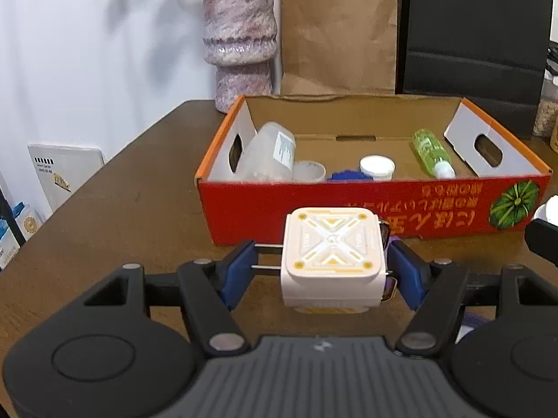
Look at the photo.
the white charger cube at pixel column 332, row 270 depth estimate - 0.122 m
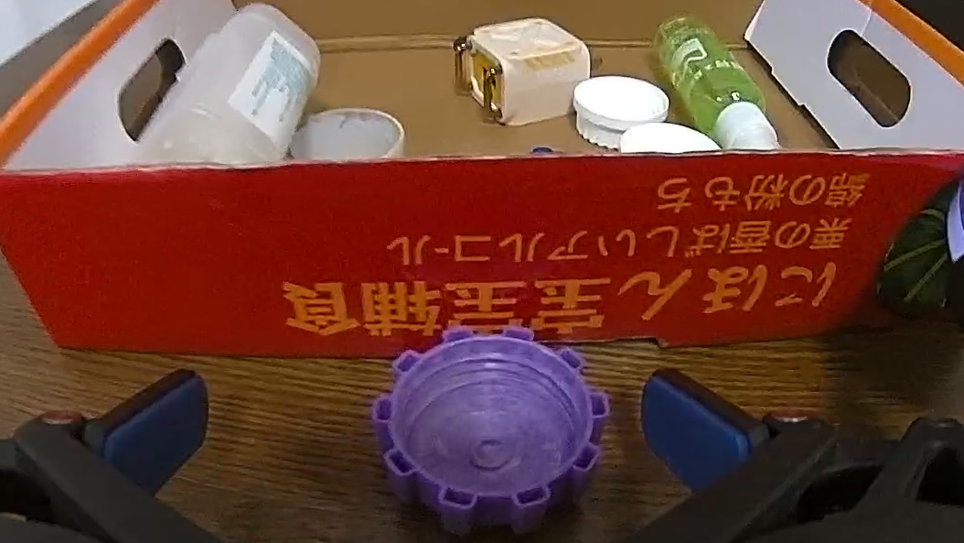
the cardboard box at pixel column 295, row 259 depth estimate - 0.168 m
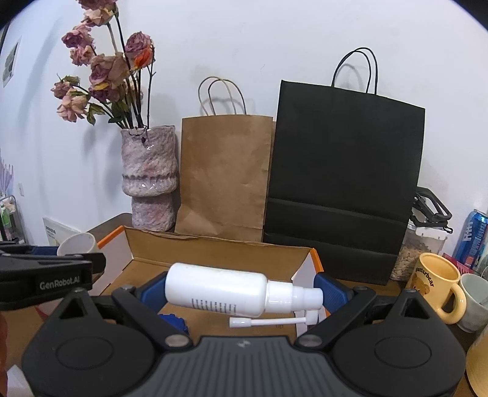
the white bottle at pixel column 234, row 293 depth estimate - 0.112 m
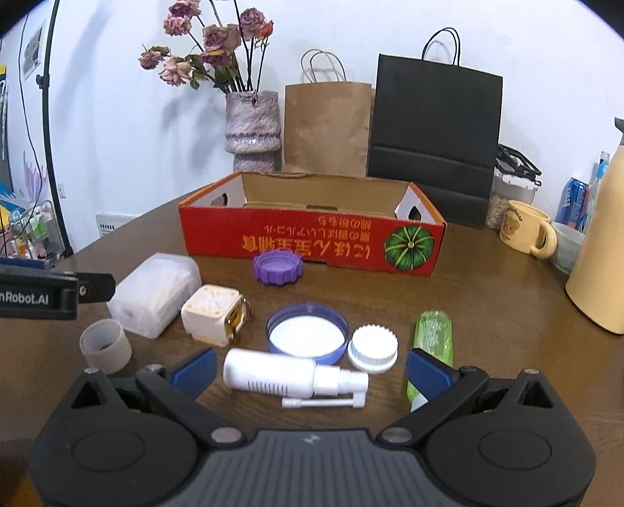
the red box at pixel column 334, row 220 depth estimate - 0.319 m
